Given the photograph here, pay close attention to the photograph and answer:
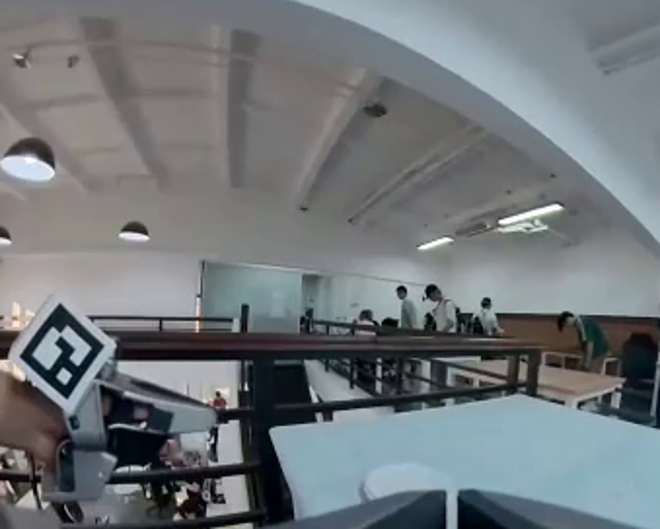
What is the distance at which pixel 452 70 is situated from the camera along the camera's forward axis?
1180 mm

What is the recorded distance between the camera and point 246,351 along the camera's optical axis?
867mm

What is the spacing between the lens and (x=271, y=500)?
2.645 ft

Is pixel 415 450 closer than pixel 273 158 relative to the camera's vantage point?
Yes

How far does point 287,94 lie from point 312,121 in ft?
1.922

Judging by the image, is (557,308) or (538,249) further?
(538,249)

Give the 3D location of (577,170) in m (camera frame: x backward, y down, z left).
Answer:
(-1.476, -0.728, -1.491)

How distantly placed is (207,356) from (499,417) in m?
0.900

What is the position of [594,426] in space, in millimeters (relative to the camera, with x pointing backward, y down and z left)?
(-523, 454, -746)

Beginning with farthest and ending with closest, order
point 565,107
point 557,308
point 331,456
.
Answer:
point 557,308 > point 565,107 > point 331,456

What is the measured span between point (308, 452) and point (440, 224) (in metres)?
6.263

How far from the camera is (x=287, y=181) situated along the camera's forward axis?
628.2 cm

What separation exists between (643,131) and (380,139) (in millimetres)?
3276

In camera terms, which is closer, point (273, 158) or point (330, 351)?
point (330, 351)

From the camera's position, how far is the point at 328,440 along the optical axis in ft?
2.048

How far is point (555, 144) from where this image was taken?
1358mm

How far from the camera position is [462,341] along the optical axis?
1.075 meters

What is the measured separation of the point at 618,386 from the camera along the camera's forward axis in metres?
1.138

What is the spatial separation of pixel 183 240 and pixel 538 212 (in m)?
6.309

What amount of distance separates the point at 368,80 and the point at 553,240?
442.3 cm

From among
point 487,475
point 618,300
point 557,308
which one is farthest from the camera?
point 557,308

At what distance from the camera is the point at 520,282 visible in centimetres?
522.6

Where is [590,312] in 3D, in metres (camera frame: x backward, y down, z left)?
(-3.629, 0.590, -4.330)
